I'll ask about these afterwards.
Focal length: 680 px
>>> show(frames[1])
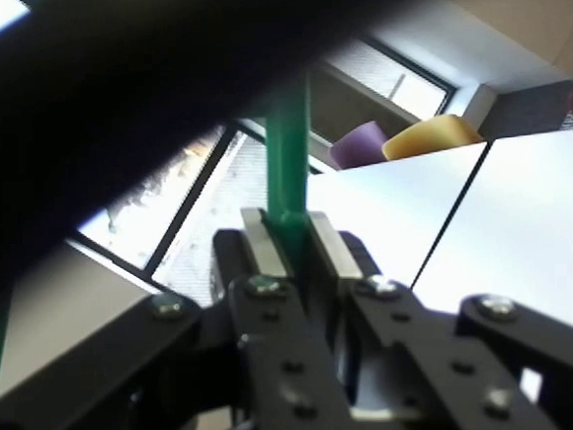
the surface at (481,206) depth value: 1.74 m
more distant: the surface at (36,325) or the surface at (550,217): the surface at (36,325)
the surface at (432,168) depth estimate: 2.09 m
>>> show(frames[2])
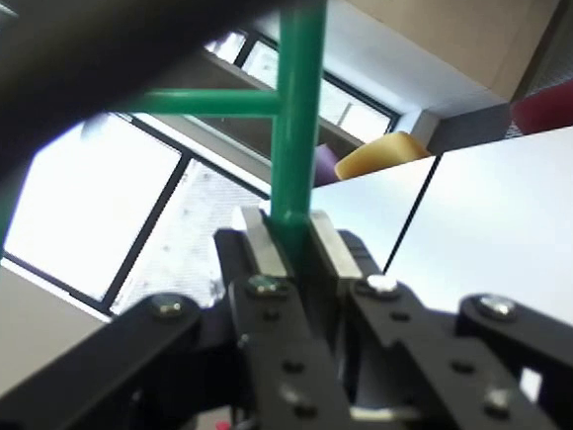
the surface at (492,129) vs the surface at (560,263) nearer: the surface at (560,263)
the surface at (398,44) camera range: 3.37 m
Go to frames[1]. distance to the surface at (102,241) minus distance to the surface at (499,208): 1.91 m
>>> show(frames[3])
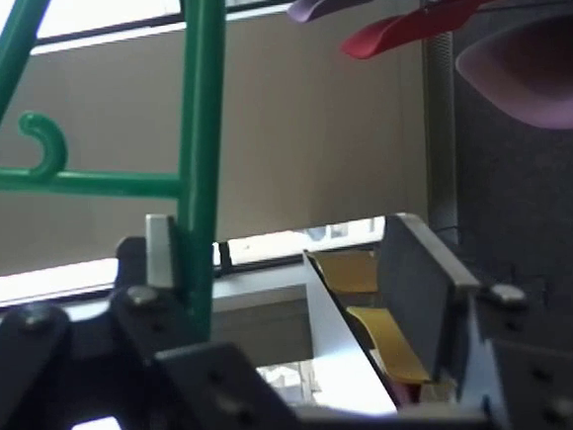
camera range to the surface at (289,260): 4.12 m
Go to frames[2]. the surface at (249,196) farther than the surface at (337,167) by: 1.36 m
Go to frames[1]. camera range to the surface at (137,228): 3.63 m
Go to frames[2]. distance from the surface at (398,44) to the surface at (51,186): 1.90 m
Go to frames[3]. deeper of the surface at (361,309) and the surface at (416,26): the surface at (361,309)
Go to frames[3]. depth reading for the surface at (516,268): 3.12 m
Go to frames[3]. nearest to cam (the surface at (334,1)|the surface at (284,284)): the surface at (334,1)
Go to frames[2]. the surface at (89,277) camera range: 3.54 m
